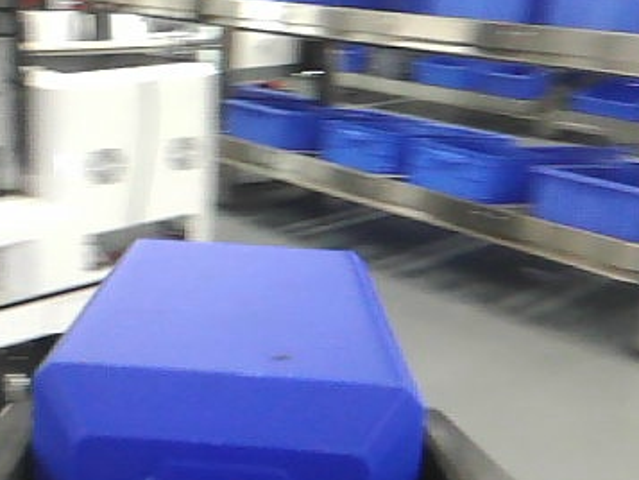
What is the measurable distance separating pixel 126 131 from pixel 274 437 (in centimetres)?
207.9

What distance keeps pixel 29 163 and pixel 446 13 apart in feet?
4.793

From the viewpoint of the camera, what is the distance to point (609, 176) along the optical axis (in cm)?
291.1

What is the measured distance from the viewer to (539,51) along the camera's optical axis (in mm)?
2629

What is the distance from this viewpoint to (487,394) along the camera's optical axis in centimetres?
243.0

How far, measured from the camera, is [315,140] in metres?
3.515

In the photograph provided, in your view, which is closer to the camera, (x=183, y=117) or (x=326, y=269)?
(x=326, y=269)

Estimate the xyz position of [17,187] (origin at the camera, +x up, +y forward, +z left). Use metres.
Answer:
(0.129, 2.110, 0.735)

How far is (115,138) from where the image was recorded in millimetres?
2088

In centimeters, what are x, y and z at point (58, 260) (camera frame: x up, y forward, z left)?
(-4.9, 207.2, 62.2)

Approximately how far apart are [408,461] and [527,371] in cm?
256.9

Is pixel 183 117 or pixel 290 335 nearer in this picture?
pixel 290 335

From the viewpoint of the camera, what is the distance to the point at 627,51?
2.462m

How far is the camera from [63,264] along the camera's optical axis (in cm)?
208.3

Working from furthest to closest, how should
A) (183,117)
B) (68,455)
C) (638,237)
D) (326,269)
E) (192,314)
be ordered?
(638,237) > (183,117) > (326,269) > (192,314) > (68,455)

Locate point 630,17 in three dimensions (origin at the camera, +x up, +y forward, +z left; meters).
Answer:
(0.584, 2.444, -0.809)

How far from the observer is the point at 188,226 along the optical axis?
2312 millimetres

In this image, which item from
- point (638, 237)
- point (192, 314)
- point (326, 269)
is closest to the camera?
point (192, 314)

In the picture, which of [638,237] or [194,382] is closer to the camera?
[194,382]

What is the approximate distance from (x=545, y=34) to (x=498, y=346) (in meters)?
0.916

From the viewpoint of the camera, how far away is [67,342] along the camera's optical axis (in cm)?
10.5

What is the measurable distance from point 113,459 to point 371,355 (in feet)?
0.106

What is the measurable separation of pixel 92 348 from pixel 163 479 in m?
0.019
